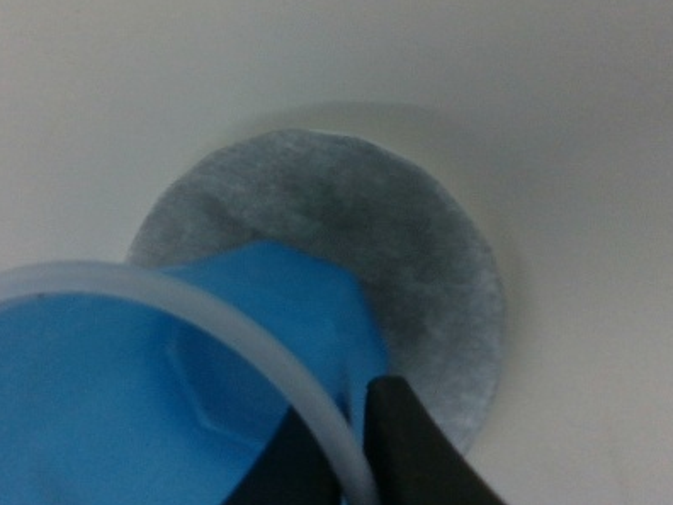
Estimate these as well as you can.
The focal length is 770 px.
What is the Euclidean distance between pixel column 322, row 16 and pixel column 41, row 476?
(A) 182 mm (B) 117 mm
B

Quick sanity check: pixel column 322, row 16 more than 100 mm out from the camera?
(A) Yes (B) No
A

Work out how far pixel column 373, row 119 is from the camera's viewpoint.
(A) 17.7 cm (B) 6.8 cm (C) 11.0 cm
A

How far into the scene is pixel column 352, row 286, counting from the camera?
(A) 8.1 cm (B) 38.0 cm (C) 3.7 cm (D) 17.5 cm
D

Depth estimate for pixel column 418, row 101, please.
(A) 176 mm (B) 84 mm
A

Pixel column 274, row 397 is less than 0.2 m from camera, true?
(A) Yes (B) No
A

